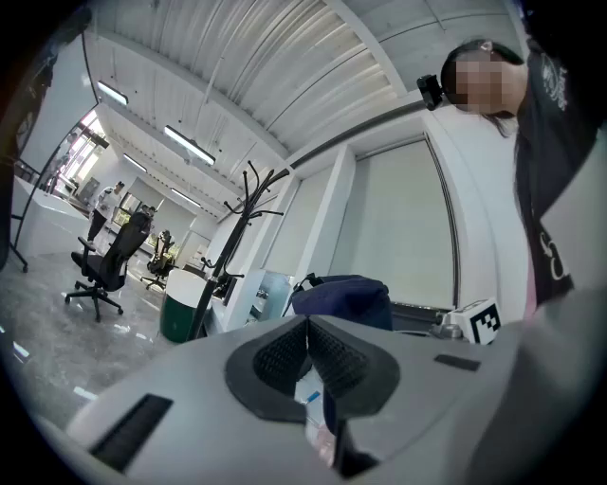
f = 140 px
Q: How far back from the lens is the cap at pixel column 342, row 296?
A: 21 cm
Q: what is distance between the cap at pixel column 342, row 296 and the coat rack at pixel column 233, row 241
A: 70 cm
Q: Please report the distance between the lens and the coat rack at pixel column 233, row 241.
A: 74 cm
